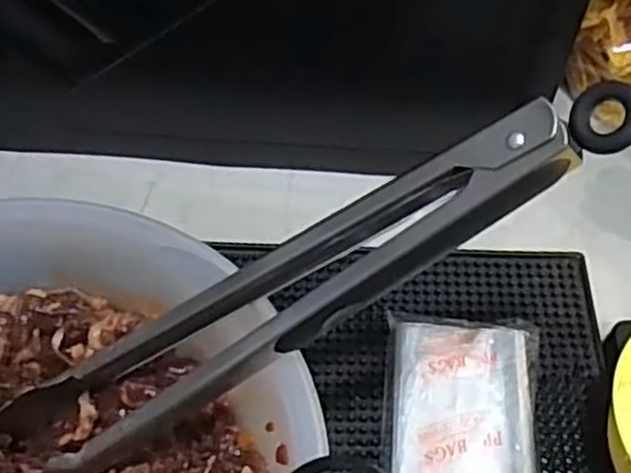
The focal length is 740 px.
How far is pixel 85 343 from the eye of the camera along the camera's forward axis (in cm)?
34.4

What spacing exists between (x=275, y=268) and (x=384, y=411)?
14.3 centimetres

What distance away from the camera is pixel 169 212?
17.80 inches

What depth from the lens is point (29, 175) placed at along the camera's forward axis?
471 millimetres

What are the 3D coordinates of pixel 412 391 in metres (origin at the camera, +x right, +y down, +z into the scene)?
(0.050, 0.080, 0.383)

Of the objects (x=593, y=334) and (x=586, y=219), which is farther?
(x=586, y=219)

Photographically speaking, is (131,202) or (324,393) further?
(131,202)

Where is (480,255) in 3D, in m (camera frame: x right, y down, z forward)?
(0.100, 0.012, 0.444)

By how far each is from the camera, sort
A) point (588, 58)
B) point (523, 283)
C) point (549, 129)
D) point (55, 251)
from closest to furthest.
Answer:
point (549, 129)
point (55, 251)
point (523, 283)
point (588, 58)

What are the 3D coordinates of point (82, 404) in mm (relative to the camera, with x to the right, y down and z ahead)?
(-103, 75, 341)

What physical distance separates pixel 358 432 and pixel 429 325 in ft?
0.229

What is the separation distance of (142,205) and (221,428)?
6.59 inches

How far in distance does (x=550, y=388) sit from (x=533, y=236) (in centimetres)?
9.8

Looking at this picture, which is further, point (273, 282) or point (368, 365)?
point (368, 365)

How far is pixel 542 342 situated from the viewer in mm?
409

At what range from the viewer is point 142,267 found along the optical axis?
335mm

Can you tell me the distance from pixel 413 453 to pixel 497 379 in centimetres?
6.1

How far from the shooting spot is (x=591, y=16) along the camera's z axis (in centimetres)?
44.2

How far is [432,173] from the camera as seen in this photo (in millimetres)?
243

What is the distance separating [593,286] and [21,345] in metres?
0.308

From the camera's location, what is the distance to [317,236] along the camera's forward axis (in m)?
0.265

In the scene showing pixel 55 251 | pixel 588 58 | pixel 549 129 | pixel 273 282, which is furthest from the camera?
pixel 588 58

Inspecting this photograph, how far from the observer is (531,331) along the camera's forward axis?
0.401 metres
